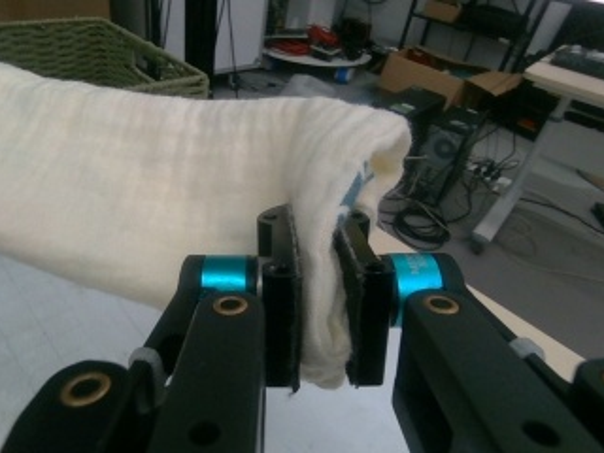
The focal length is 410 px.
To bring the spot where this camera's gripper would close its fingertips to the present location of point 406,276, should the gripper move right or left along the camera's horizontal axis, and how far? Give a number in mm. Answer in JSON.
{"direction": "right", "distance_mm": 21}

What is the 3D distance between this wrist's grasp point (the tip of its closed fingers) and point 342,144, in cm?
3.1

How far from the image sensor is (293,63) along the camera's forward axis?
289.6 cm

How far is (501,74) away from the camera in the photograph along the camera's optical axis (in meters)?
2.53

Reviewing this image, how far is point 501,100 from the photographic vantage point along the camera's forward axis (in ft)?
8.48

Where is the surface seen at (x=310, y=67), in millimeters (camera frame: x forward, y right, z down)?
(2893, 54, -1121)

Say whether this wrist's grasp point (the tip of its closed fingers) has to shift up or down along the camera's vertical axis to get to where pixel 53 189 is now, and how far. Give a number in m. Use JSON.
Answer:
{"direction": "up", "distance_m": 0.019}

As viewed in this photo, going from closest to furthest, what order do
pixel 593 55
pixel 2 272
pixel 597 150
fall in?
pixel 2 272
pixel 593 55
pixel 597 150

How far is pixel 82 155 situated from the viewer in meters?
0.13

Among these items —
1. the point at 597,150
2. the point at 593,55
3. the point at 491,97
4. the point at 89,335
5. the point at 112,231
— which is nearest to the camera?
the point at 112,231

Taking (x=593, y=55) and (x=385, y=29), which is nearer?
(x=593, y=55)

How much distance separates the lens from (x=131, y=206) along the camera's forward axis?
0.417ft

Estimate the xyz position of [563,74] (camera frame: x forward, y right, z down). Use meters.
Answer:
(1.225, 0.739, -0.432)

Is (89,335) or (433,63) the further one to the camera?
(433,63)

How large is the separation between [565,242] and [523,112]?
1122 mm

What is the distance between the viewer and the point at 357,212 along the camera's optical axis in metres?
0.10

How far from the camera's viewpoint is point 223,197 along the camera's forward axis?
12.5 centimetres

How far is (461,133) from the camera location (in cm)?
161.0

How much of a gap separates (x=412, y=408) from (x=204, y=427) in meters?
0.04

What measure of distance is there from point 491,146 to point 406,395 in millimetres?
2575

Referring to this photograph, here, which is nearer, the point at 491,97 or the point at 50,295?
the point at 50,295

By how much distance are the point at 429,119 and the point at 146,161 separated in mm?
1771

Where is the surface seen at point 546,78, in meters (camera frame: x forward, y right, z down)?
(1.165, 0.660, -0.402)

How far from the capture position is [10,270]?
334 mm

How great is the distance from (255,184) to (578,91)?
1.30 meters

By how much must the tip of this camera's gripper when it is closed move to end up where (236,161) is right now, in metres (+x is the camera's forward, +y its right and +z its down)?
(0.011, -0.019, -0.026)

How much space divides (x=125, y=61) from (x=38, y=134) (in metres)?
0.48
